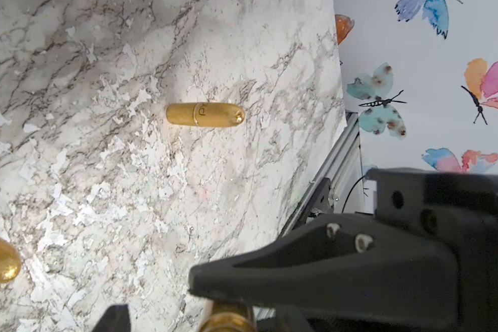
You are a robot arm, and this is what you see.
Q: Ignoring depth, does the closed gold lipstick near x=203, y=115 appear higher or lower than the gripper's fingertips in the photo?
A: Higher.
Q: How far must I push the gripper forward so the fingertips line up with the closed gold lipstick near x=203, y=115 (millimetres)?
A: 181
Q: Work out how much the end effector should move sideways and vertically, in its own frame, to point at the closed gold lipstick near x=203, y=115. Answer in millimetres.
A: right 3, down 26
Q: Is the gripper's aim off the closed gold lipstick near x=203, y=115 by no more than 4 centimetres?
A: Yes.
